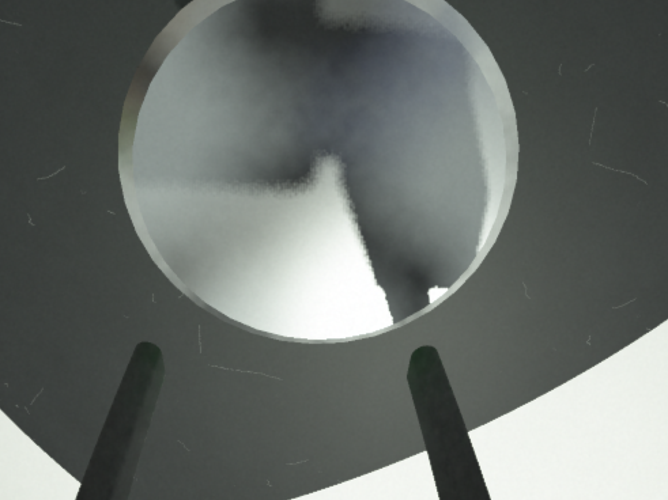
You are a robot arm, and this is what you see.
Operator: Depth of the can at pixel (319,150) from the viewer, in cm? Round it.
Robot: 7 cm
Operator: When you look at this photo, can you tell me which of the two, point (493,254) or point (83,4), is positioned farther away from the camera that took it?
Robot: point (493,254)
Operator: Let me know the depth of point (59,355). I need it in cm. Round it.
Robot: 23 cm
